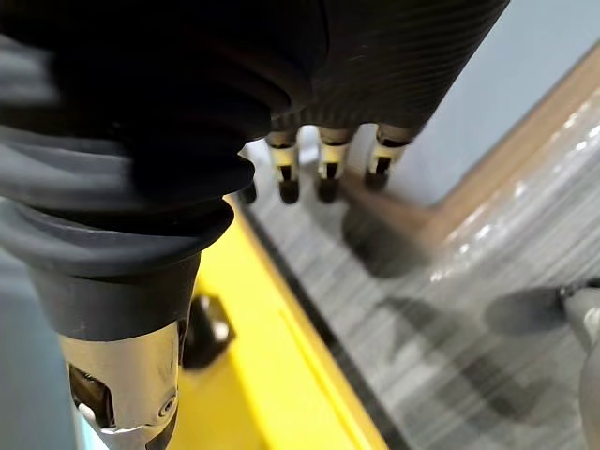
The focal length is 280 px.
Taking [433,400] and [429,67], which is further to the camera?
[433,400]

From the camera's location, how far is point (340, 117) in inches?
3.99

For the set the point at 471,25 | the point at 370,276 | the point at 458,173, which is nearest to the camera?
the point at 471,25

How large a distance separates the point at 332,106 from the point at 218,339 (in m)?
0.486

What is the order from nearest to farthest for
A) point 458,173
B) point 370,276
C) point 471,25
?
point 471,25 < point 458,173 < point 370,276

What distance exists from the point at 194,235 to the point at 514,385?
58.1cm

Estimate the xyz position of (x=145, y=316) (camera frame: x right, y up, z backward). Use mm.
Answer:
(-36, -19, -67)

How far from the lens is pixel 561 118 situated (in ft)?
1.381

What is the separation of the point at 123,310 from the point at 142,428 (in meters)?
0.047

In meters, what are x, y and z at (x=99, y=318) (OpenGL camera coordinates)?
(-0.043, -0.018, -0.062)

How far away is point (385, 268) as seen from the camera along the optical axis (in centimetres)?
58.3

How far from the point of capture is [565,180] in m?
0.436

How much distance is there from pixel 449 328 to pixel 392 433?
0.225 metres

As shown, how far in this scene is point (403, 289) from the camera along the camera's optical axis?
21.97 inches

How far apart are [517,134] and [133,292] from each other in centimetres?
52.7

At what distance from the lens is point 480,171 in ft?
1.416

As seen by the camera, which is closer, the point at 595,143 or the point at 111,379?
the point at 111,379

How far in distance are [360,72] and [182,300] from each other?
78 mm

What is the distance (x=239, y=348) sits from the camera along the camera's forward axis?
0.482 metres

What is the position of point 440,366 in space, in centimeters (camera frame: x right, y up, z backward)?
(26.1, -23.0, -50.2)

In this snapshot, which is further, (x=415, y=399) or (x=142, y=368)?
(x=415, y=399)

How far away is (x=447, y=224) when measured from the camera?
501 millimetres

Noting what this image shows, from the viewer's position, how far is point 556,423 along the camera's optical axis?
0.406 meters
